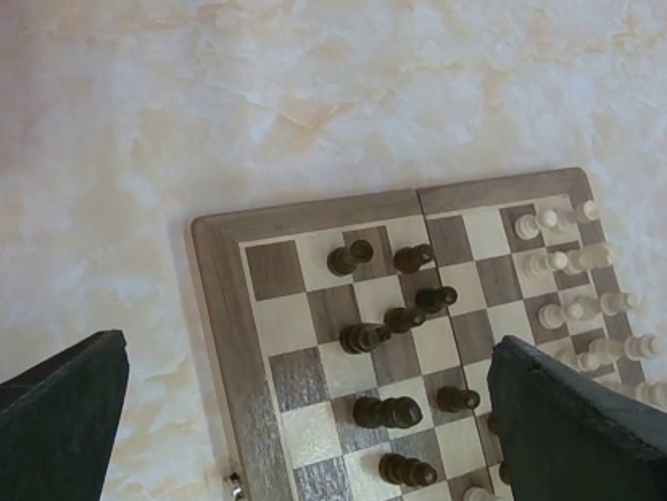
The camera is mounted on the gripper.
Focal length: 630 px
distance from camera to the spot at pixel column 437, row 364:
0.38 m
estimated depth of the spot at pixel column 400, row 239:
0.39 m
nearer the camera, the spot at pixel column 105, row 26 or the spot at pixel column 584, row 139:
the spot at pixel column 105, row 26
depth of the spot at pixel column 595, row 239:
0.45 m
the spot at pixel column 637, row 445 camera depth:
0.08 m
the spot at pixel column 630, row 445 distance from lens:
0.09 m
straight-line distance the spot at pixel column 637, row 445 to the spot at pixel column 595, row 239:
0.39 m
